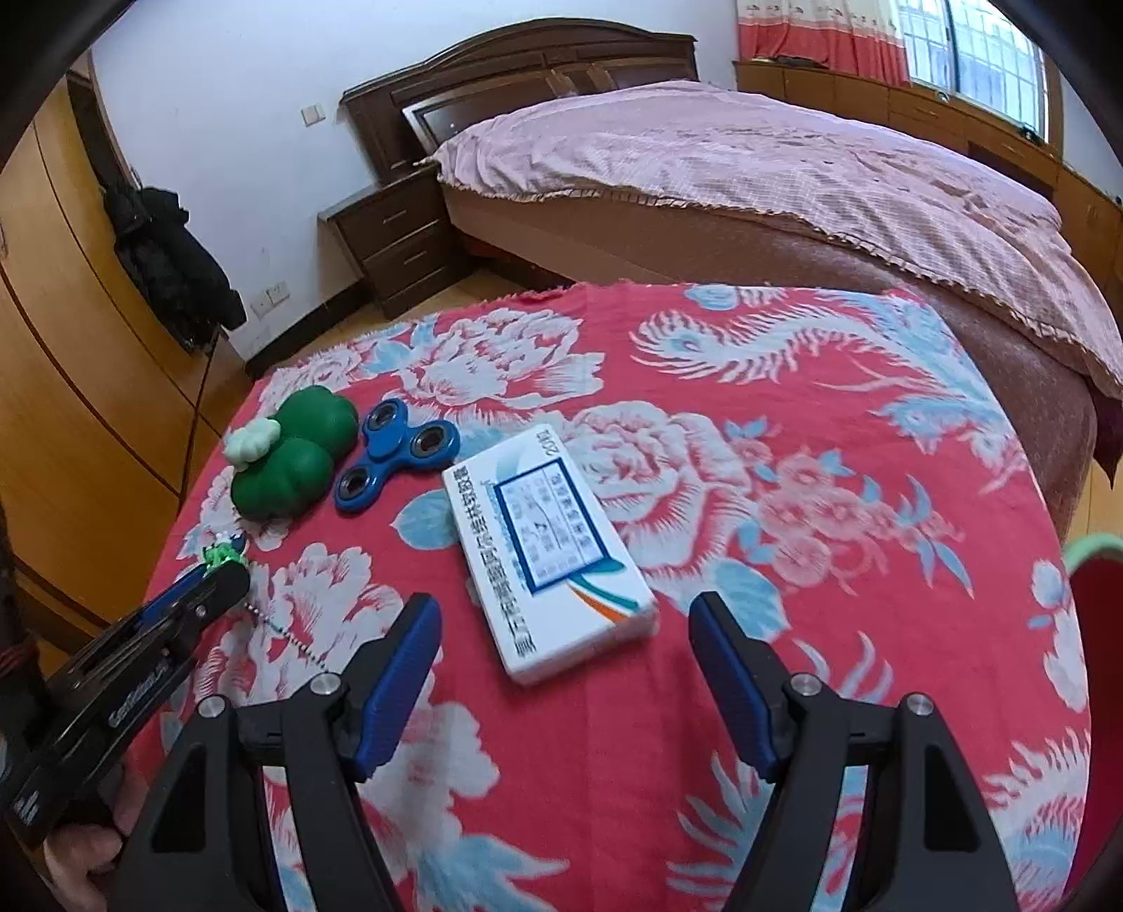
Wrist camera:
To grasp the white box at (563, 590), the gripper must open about 4.9 cm.
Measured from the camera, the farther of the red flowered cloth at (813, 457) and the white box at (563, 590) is the red flowered cloth.
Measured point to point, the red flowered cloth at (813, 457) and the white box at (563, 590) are 11.7 cm apart.
